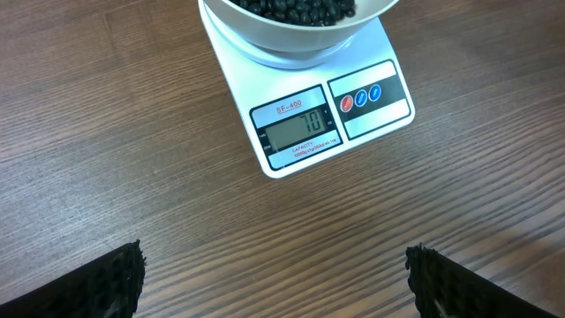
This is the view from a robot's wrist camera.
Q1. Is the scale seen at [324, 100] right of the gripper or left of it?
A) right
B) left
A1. A) right

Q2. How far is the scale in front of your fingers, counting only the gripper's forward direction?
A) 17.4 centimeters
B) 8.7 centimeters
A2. A) 17.4 centimeters

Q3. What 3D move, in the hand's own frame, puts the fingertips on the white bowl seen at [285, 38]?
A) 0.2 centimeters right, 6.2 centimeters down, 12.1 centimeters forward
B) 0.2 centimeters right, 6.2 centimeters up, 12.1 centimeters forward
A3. B) 0.2 centimeters right, 6.2 centimeters up, 12.1 centimeters forward

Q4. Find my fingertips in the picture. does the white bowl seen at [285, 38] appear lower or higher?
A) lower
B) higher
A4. B) higher

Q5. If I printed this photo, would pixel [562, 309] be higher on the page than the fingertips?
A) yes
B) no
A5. B) no

